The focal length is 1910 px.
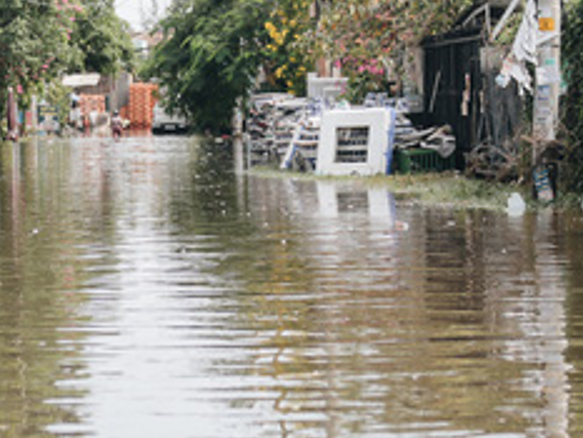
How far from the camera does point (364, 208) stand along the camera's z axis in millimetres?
28352

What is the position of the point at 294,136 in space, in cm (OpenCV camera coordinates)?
(5, -186, 4317)

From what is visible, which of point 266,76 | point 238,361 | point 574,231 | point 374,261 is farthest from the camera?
point 266,76

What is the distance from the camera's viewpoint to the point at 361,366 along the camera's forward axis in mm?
11613

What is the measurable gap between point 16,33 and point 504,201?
3346 centimetres

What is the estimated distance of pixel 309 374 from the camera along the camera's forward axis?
1129 cm

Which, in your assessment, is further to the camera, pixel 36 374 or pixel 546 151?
pixel 546 151

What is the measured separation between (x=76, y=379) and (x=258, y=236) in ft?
39.0

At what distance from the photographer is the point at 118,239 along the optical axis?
2282 centimetres

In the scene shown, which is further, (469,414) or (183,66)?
(183,66)

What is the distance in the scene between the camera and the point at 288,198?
1238 inches

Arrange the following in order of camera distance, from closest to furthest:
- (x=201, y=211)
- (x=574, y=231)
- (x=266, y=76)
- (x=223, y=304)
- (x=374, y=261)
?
(x=223, y=304), (x=374, y=261), (x=574, y=231), (x=201, y=211), (x=266, y=76)

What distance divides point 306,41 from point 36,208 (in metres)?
19.7

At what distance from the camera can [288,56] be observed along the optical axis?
190ft

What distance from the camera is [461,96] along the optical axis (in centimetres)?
4024

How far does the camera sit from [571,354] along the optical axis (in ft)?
39.5

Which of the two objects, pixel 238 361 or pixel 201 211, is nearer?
pixel 238 361

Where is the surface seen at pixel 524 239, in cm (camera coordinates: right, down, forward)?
(265, 23, 2203)

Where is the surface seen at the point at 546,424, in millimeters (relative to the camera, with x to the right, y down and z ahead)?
(1252, 1009, 9456)

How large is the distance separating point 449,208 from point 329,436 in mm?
19090

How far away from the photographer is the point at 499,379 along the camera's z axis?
11.0m

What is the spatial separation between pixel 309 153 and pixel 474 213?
15.4 metres

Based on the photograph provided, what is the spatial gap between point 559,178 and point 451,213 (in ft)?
12.0
